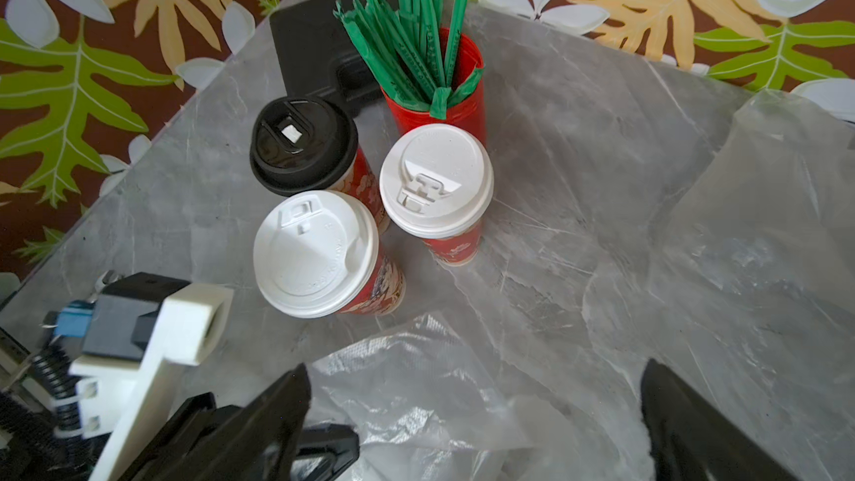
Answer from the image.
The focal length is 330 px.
Question: the 3d offset from hand to the black lid in hand frame
Answer in meters.
Answer: Left: 0.132m, then up: 0.003m, then forward: 0.189m.

Question: How far apart are the fingertips and the white-lidded cup at pixel [326, 270], in meters?
Answer: Approx. 0.165m.

